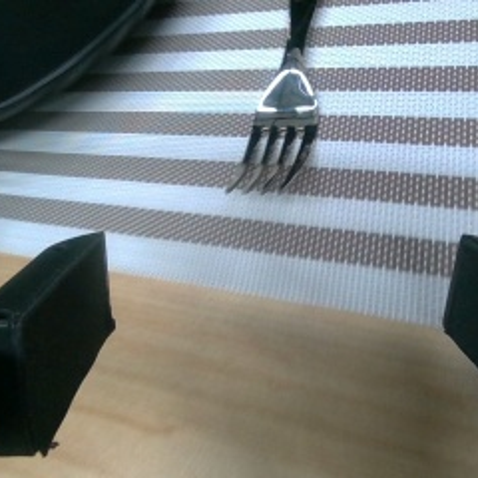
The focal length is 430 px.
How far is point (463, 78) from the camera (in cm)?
14.9
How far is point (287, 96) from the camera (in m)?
0.164
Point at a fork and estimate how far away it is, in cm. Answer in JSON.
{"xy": [285, 118], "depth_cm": 16.0}
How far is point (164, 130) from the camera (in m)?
0.178
